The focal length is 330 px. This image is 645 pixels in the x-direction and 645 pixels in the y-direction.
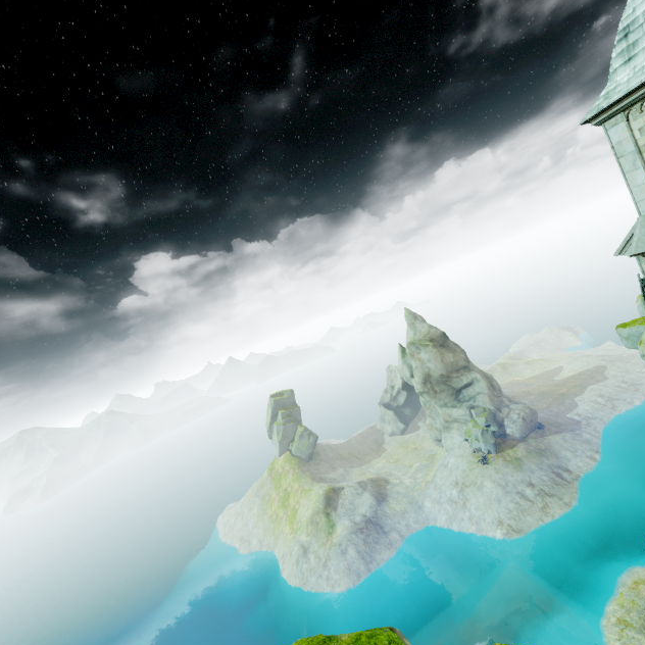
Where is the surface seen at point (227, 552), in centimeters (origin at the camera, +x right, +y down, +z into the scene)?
(-2116, 5117, 7265)

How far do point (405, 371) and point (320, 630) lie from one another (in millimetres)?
48093

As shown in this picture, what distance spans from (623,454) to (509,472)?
19.8 metres

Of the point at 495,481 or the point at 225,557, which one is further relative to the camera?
the point at 225,557

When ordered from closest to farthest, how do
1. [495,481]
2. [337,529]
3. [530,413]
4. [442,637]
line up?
1. [442,637]
2. [495,481]
3. [337,529]
4. [530,413]

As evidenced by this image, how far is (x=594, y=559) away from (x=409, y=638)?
25.9 meters

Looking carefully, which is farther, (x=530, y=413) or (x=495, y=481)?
(x=530, y=413)

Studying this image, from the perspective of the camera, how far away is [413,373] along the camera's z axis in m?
68.8

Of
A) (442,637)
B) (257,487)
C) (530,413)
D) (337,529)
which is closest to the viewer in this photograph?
(442,637)

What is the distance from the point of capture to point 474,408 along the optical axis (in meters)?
63.7

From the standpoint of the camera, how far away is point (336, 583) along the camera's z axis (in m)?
50.4

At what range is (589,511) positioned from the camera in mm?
46025

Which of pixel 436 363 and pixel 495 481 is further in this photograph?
pixel 436 363

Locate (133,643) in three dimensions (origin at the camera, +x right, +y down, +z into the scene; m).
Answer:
(-36.27, 61.57, 62.69)

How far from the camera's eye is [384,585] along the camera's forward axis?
48.5 m

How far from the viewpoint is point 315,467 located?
75986 millimetres

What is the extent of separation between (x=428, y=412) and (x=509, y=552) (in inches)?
1106

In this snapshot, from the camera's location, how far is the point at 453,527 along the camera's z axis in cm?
5217

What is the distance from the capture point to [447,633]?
4149 centimetres

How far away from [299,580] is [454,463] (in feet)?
108

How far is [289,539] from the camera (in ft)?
202

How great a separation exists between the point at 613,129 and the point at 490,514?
53.2 metres

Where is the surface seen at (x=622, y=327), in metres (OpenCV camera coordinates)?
(20.65, 0.30, 22.40)
